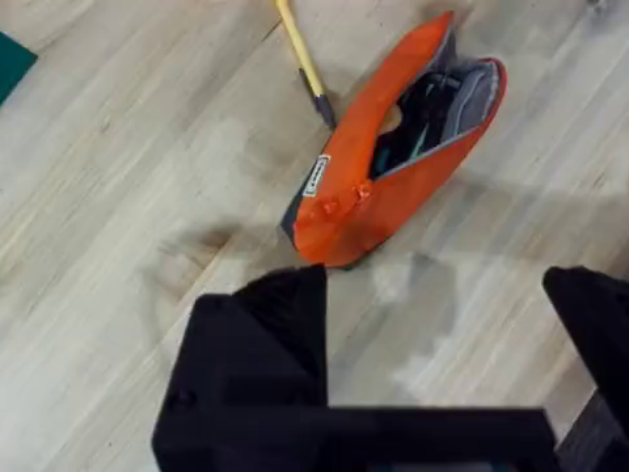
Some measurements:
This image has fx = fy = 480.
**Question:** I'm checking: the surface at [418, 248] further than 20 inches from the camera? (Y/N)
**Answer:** N

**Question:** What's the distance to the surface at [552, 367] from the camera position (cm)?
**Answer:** Approximately 44.2 centimeters.

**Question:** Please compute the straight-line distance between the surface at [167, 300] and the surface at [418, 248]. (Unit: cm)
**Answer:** Around 23.1 centimeters, point to point.

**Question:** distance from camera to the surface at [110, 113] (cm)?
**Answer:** About 42.9 centimeters.

